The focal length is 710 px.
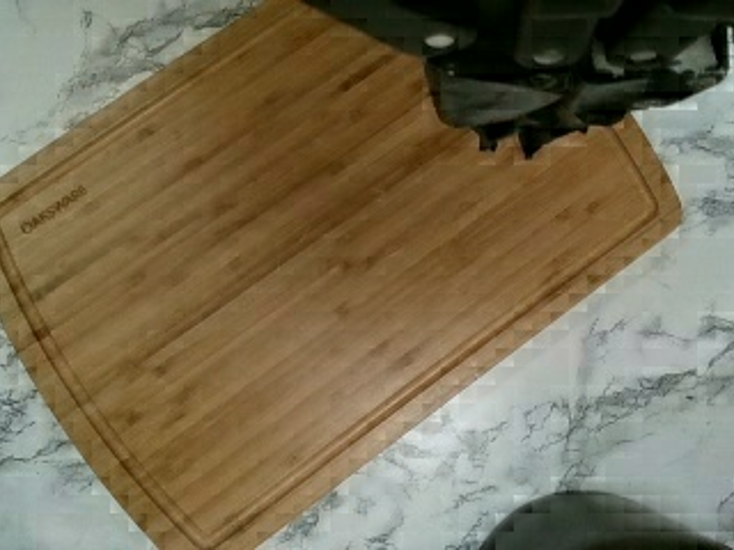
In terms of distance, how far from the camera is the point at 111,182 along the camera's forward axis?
1.565 ft

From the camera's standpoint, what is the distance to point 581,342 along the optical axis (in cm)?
47.2

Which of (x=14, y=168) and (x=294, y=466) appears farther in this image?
(x=14, y=168)

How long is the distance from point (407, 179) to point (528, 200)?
8.2 centimetres

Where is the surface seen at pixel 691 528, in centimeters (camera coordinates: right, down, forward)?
(21.2, 16.5, 45.9)

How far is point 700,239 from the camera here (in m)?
0.482

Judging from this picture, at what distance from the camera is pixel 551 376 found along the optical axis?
0.469 metres

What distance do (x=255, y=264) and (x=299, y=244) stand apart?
31mm

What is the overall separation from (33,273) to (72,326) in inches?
1.76

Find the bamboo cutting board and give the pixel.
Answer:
(315, 276)

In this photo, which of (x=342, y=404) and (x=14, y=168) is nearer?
(x=342, y=404)

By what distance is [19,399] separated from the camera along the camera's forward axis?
0.471 m

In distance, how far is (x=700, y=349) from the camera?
47.2 centimetres

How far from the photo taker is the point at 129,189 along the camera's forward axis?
0.476 metres

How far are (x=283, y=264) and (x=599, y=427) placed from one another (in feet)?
0.770

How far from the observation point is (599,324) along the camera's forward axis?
0.474 m

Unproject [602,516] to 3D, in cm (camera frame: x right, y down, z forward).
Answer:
(13.9, 14.3, 41.7)
